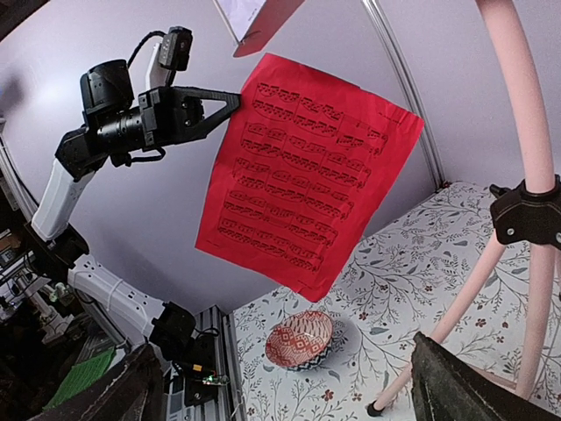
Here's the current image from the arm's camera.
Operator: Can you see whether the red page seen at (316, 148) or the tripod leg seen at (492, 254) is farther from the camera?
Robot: The red page.
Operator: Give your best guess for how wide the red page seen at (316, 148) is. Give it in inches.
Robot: Approximately 7.6 in.
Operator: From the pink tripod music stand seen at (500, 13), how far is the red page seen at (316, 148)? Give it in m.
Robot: Approximately 0.238 m.
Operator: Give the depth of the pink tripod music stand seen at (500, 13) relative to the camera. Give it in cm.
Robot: Approximately 9.1 cm.
